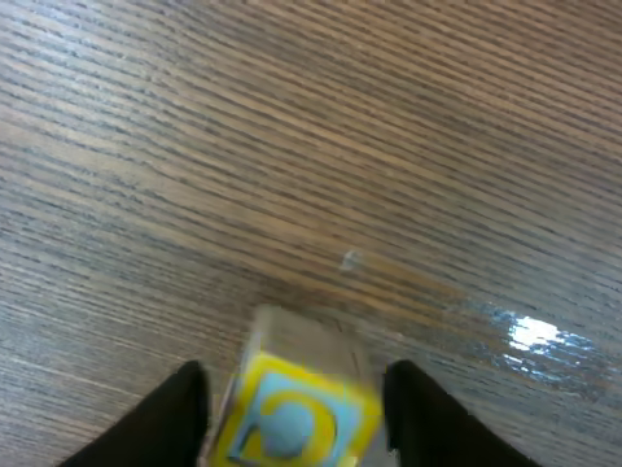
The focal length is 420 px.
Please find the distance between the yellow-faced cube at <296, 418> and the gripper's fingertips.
9 mm
